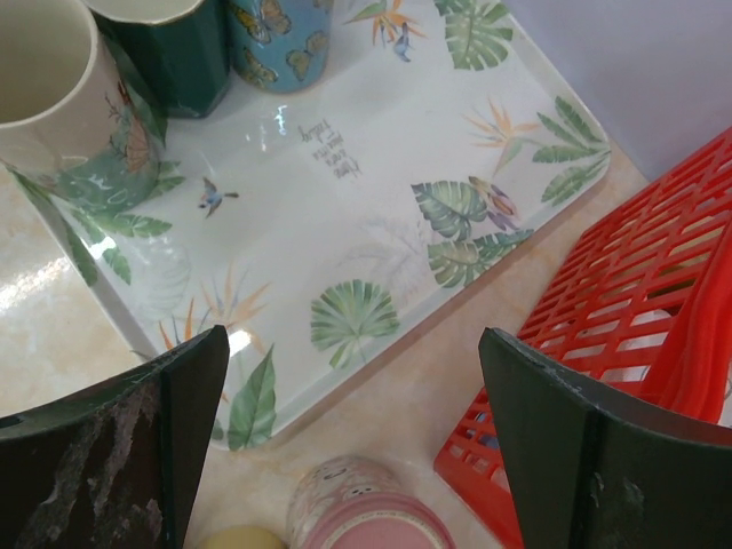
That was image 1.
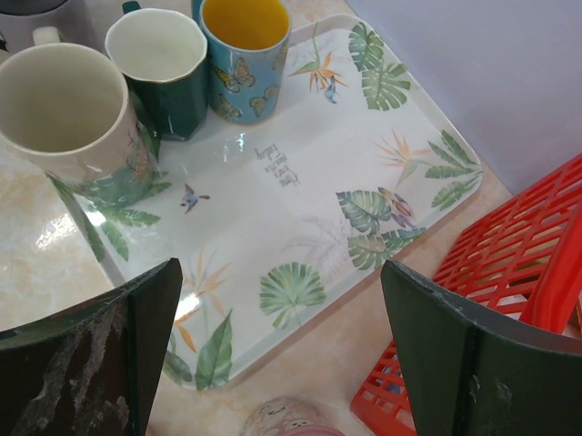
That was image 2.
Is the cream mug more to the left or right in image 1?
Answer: left
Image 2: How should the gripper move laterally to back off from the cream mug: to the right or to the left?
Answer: right
